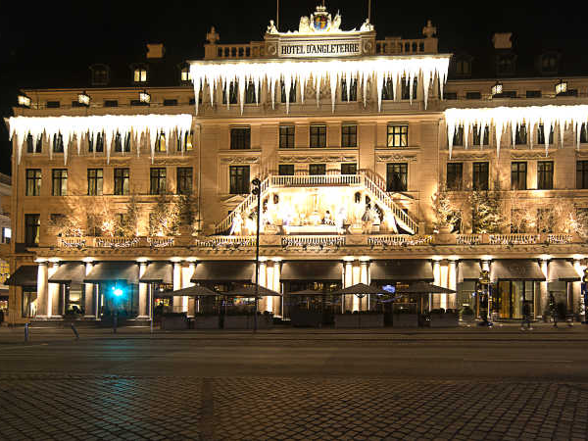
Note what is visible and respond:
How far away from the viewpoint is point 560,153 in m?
50.1

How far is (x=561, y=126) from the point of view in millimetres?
49714

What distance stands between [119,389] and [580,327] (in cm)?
3149

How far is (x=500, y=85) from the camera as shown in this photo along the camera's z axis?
51.1m

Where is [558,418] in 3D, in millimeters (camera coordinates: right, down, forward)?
(4468, 3356, 10034)

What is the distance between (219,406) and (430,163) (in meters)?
42.0

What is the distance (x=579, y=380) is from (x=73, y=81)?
5508 cm

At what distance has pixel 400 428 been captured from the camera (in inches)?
373

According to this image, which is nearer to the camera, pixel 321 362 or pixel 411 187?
pixel 321 362

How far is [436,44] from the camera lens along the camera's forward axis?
167ft

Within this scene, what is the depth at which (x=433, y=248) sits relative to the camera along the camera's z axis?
4388cm

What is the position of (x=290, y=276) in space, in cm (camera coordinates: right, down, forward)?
(-24, 417, 4459)

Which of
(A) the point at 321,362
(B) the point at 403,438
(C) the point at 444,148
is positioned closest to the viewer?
(B) the point at 403,438

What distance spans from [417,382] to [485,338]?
51.4 ft

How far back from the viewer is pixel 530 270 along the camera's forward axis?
42.7 metres

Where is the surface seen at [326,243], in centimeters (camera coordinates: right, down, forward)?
(247, 173, 4507)

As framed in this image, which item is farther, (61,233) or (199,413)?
(61,233)

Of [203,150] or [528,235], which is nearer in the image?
[528,235]

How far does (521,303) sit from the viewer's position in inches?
1814

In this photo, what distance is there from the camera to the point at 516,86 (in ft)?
171

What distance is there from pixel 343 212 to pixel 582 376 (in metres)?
33.2

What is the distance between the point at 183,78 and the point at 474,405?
49959 mm

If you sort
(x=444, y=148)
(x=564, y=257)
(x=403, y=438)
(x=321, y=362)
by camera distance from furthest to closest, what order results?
(x=444, y=148) > (x=564, y=257) > (x=321, y=362) > (x=403, y=438)
